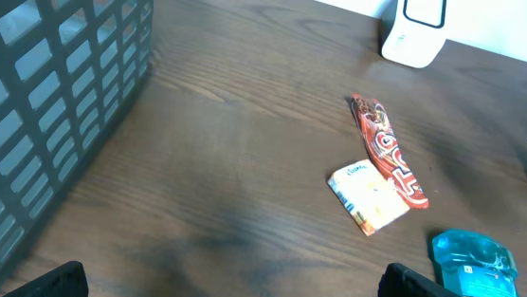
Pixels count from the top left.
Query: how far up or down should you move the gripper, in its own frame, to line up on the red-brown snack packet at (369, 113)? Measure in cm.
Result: You'd move 3.9 cm down.
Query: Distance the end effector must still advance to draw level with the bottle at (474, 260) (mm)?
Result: About 168 mm.
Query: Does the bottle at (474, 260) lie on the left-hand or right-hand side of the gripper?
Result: Pretty sure it's right.
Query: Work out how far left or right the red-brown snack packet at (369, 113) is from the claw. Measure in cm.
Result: About 18.4 cm to the right, I think.
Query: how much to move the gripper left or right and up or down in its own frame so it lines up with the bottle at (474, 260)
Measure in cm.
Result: It's 24.7 cm to the right and 14.5 cm down in the gripper's frame.
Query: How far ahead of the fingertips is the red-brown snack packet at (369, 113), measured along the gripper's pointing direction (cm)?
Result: 33.3 cm in the pointing direction.
